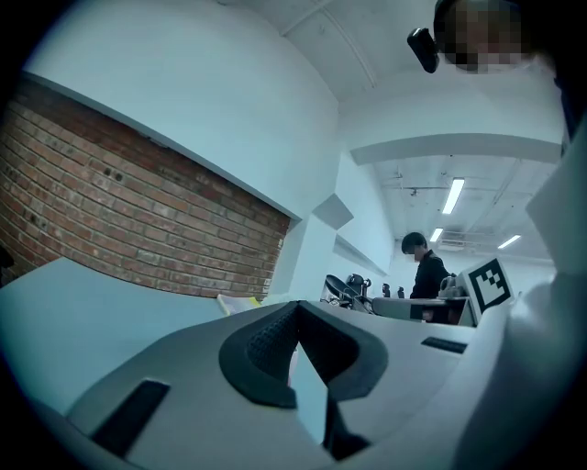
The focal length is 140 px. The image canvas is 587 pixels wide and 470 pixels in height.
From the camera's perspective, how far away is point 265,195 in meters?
0.775

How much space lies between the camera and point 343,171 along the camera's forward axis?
0.982 meters

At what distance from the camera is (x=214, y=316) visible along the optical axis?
52.6cm

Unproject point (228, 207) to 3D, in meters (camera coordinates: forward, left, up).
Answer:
(0.749, 0.388, 0.152)

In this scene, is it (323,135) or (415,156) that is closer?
(415,156)

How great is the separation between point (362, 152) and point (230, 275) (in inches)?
55.42

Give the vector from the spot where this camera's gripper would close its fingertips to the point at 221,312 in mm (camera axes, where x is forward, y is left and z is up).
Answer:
(475, 377, -341)

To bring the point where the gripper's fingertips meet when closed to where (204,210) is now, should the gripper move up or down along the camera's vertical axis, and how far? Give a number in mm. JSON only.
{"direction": "up", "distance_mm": 174}

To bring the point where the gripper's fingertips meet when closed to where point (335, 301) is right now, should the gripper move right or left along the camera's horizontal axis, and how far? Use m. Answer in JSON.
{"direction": "right", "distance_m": 0.345}

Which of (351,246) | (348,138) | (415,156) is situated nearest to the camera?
(415,156)

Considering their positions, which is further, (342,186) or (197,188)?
(342,186)

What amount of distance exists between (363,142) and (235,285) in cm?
147.5

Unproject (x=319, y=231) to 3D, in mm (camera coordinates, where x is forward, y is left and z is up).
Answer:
(1065, -185, 12)

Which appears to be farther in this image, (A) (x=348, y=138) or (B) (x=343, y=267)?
(B) (x=343, y=267)

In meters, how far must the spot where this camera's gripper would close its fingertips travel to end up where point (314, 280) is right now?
1.009

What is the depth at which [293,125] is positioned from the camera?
859mm

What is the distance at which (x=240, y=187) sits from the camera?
0.790m

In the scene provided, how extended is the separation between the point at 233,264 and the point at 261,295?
33.3 cm

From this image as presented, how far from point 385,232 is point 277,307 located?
12.481 feet

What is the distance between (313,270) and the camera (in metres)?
1.040

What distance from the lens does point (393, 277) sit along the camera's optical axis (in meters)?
4.295

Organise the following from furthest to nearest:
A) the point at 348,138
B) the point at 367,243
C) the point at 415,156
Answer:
1. the point at 367,243
2. the point at 348,138
3. the point at 415,156

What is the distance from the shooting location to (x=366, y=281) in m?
2.349

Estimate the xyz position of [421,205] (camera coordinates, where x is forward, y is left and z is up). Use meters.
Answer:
(2.791, -3.211, 0.720)

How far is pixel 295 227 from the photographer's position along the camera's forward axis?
1.032 metres

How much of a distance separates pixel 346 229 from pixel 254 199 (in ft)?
3.419

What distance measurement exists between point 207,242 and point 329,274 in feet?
4.409
